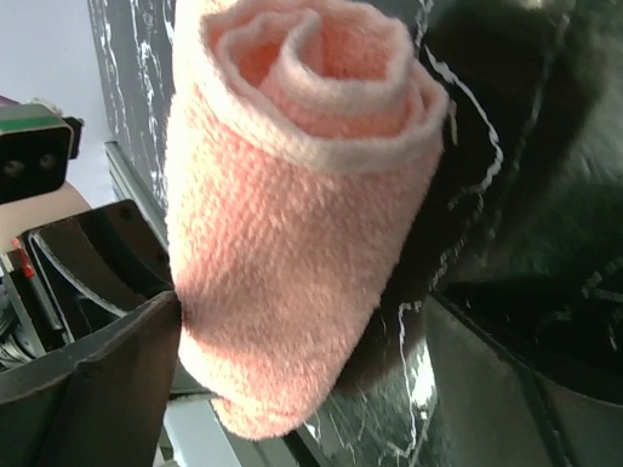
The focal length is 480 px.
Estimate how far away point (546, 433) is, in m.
0.07
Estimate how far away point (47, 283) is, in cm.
21.8
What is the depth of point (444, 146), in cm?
13.2
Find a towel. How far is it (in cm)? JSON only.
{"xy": [304, 146], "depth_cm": 9.7}
